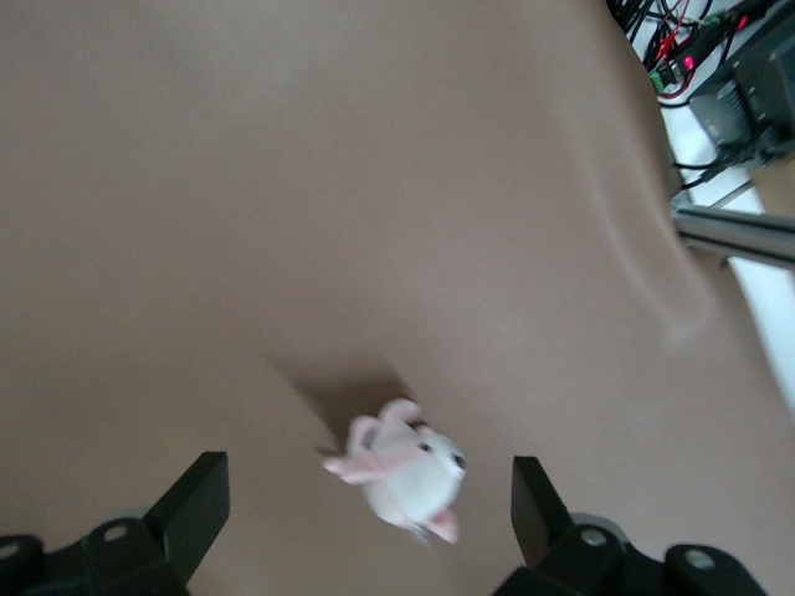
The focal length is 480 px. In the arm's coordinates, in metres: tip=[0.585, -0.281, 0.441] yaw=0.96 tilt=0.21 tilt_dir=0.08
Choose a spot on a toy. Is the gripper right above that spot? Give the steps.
Toy: pixel (410, 468)
Going straight down, the gripper lands at: (342, 266)
Gap right in the image ≈ 0.062 m
Gap up in the image ≈ -0.208 m
Image right, in the arm's axes = (cos(yaw), sin(yaw)) = (cos(0.96), sin(0.96)) = (0.574, 0.819)
Image up, in the arm's axes = (-sin(yaw), cos(yaw)) = (-0.819, 0.574)
Move = gap right × image right + gap up × image up = 0.062 × (0.574, 0.819) + (-0.208) × (-0.819, 0.574) = (0.206, -0.069) m
Goal = tip + move = (0.585, -0.281) + (0.206, -0.069) = (0.791, -0.350) m
Distance to move = √(0.206² + (-0.069)²) = 0.217 m
Lined up (within 0.02 m)? 0.217 ≥ 0.02, so no
